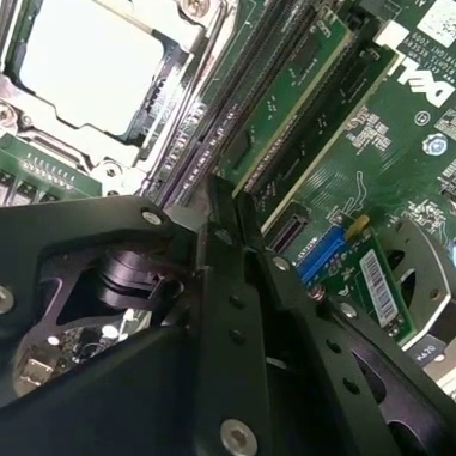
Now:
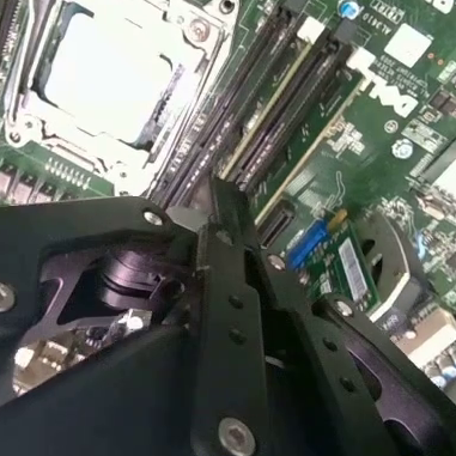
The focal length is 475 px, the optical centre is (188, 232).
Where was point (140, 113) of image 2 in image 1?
[130, 101]
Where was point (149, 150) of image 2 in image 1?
[139, 145]
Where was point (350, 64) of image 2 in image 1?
[377, 40]
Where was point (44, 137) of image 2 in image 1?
[21, 129]
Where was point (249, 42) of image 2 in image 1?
[256, 17]
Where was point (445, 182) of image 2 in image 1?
out of view
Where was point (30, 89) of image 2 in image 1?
[3, 73]
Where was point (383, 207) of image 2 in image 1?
[410, 212]
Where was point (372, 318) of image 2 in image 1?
[404, 349]
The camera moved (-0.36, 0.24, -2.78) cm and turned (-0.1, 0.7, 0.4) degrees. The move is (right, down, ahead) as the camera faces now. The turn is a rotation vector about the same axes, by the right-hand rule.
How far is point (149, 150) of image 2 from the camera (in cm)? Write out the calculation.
In image 1: (139, 145)
Lens distortion: small
With the camera's turn undone = (139, 145) rotated by (0.1, -0.7, -0.4) degrees = (133, 144)
Shift in x = 133 - 149 = -16 px
Pixels from centre = 133 - 188 = -55 px
Depth = (focal length × move right - pixels from centre × move ahead) / shift = (475 × (-0.36) - (-55) × (-2.78)) / (-16) = (-171 - 152.9) / (-16) = -323.9 / (-16) = 20.2 cm
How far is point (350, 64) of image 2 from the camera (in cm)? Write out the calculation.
In image 1: (377, 40)
Lens distortion: small
With the camera's turn undone = (377, 40) rotated by (0.1, -0.7, -0.4) degrees = (369, 39)
Shift in y = 39 - 64 = -25 px
Pixels from centre = 39 - 232 = -193 px
Depth = (focal length × move down - pixels from centre × move ahead) / shift = (475 × 0.24 - (-193) × (-2.78)) / (-25) = (114 - 536.54) / (-25) = -422.54 / (-25) = 16.9 cm
